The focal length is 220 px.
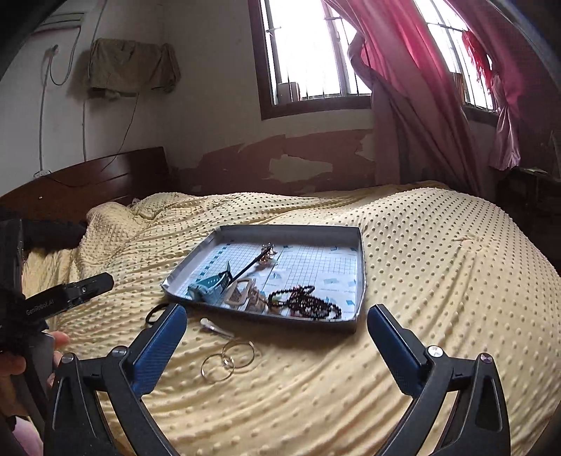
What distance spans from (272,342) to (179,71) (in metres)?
1.877

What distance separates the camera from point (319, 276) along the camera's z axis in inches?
14.56

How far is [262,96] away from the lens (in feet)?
3.507

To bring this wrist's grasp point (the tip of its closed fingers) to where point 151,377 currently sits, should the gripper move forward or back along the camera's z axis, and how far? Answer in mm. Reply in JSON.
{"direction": "back", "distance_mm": 65}

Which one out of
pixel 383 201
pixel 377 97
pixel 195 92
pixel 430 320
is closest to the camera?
pixel 430 320

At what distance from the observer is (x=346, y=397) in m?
0.168

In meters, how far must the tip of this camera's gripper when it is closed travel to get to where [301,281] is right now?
0.245

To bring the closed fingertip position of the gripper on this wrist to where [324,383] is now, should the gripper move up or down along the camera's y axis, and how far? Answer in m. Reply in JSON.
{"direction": "down", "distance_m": 0.111}

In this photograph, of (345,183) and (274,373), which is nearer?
(274,373)

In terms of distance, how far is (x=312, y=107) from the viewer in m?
1.006

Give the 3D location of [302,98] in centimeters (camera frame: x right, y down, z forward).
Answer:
(15.1, -88.7, 108.7)

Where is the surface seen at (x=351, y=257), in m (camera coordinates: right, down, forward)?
(0.144, 0.026, 0.404)

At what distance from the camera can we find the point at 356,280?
0.349 m

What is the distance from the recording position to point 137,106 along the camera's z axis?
1.107 m

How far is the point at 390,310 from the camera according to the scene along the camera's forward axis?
26.7cm

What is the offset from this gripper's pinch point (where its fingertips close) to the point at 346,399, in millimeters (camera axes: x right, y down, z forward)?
(68, 118, 38)

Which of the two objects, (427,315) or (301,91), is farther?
(301,91)

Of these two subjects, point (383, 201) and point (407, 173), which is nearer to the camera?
point (383, 201)

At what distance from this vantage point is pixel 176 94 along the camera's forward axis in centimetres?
124.2

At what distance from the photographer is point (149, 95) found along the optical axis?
3.857 ft

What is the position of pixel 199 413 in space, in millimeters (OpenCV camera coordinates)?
(-88, 191, 177)

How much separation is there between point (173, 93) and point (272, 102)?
880 mm

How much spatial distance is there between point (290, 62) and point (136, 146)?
120.3 centimetres

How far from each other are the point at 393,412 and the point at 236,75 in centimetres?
158.2

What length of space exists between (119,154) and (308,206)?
128.6cm

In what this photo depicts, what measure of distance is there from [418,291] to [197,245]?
499mm

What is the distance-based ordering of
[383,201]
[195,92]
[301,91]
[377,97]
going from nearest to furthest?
[383,201], [377,97], [301,91], [195,92]
